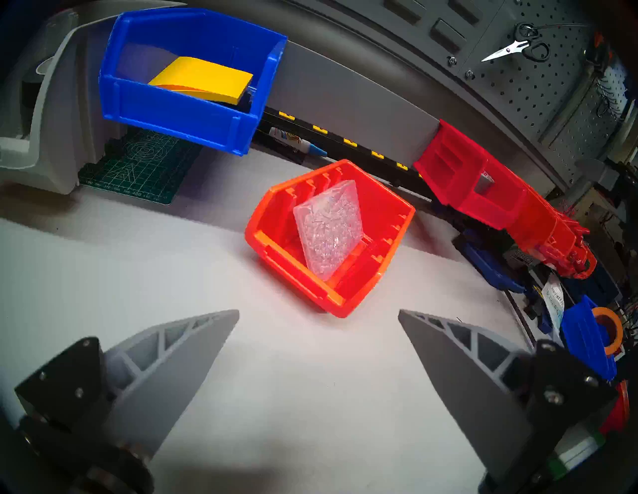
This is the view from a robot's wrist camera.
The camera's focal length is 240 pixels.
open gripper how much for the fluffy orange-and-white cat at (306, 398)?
I can't find the fluffy orange-and-white cat in this picture.
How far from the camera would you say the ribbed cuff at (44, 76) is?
The camera can't see the ribbed cuff from here.
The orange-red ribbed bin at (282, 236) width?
10.4 centimetres
